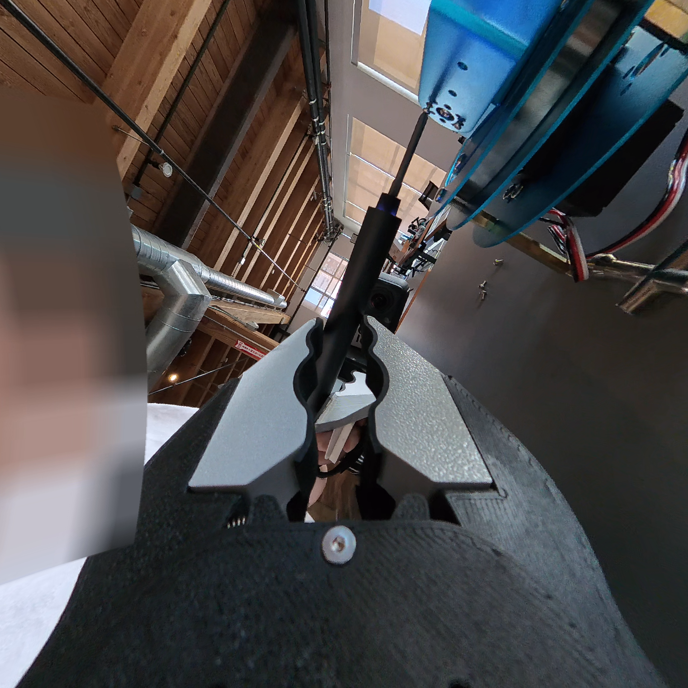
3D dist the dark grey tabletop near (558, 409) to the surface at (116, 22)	326.9 cm.
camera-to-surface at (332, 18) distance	367.0 cm.
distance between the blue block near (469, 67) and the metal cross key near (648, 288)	8.7 cm.
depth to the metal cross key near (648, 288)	9.2 cm.
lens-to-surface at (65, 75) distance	182.7 cm.
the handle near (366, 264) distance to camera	13.0 cm.
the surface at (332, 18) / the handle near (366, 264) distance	542.2 cm.
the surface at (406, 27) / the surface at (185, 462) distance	511.0 cm.
